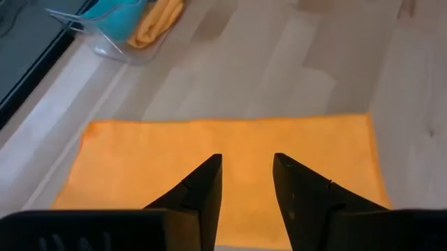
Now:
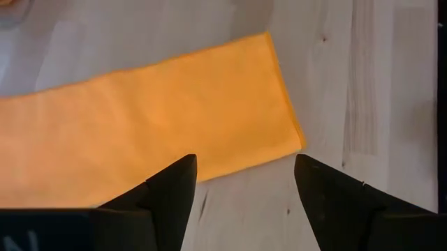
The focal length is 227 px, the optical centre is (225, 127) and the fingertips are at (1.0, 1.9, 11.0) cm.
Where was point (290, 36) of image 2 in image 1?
[392, 123]
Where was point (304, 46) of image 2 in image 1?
[406, 136]
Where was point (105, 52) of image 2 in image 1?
[207, 100]
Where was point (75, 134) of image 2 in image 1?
[166, 166]
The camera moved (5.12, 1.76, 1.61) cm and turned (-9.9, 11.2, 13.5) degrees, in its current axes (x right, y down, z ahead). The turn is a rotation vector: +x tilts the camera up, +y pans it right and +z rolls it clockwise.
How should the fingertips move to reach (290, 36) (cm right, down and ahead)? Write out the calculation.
In image 1: (392, 123)
Lens distortion: small
With the camera's turn undone = (392, 123) rotated by (9.9, -11.2, -13.5) degrees = (326, 55)
Disparity in x = 326 - 290 = 36 px
Pixels from centre = 326 - 225 = 101 px
Depth = (focal length × move right - pixels from centre × move ahead) / disparity = (227 × 5.12 - 101 × 1.61) / 36 = (1162.24 - 162.61) / 36 = 999.63 / 36 = 27.8 cm
Right of the camera ≈ 8.1 cm
Down from the camera ≈ -11.2 cm
Offset = (right, down, depth) - fingertips = (8.1, -11.2, 27.8) - (1.0, 1.9, 11.0) = (7.1, -13.1, 16.8) cm
If I closed now, would that point be between the fingertips? no
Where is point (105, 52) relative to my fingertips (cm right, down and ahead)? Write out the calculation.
In image 1: (207, 100)
Lens distortion: small
With the camera's turn undone = (207, 100) rotated by (9.9, -11.2, -13.5) degrees = (149, 68)
Disparity in x = 149 - 105 = 44 px
Pixels from centre = 149 - 225 = -76 px
Depth = (focal length × move right - pixels from centre × move ahead) / disparity = (227 × 5.12 - (-76) × 1.61) / 44 = (1162.24 - (-122.36)) / 44 = 1284.6 / 44 = 29.2 cm
Right of the camera = (x - centre x) × depth / focal length = (105 - 225) × 29.2 / 227 = -15.4 cm
Down from the camera = (y - centre y) × depth / focal length = (52 - 127) × 29.2 / 227 = -9.6 cm
Offset = (right, down, depth) - fingertips = (-15.4, -9.6, 29.2) - (1.0, 1.9, 11.0) = (-16.4, -11.5, 18.2) cm
If I closed now, would that point be between the fingertips? no
